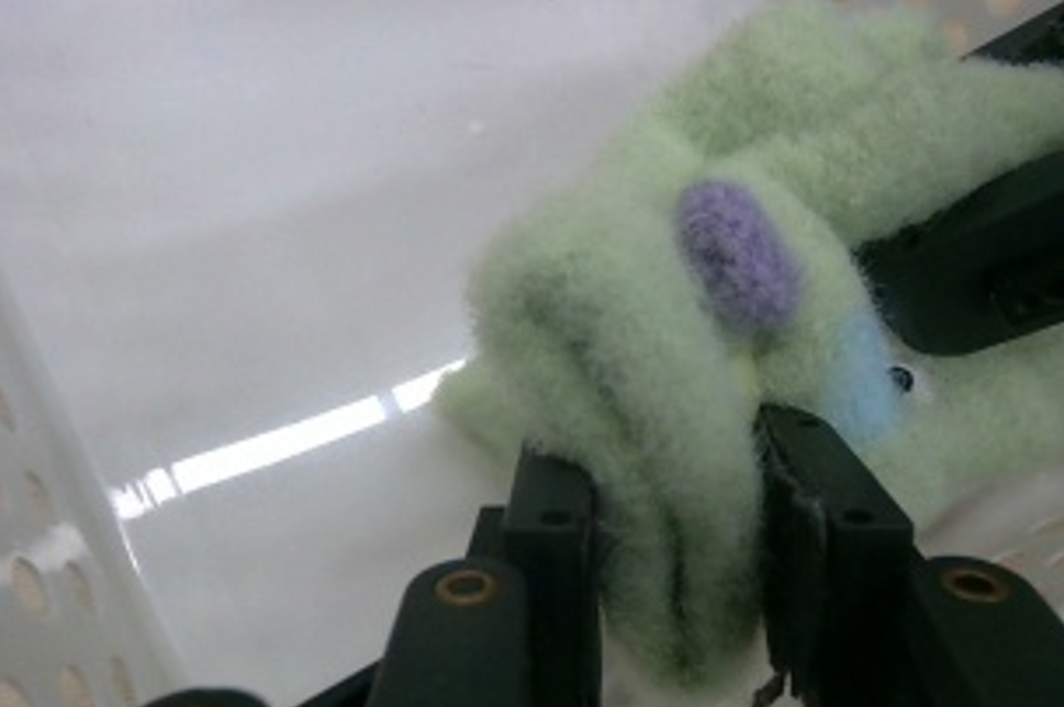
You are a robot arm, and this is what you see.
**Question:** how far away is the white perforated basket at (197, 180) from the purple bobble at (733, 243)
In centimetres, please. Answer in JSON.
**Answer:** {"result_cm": 12.0}

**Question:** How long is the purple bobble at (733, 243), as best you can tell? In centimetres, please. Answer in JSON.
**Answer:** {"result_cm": 1.9}

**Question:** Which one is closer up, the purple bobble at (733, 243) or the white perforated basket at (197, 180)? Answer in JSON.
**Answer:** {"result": "purple bobble"}

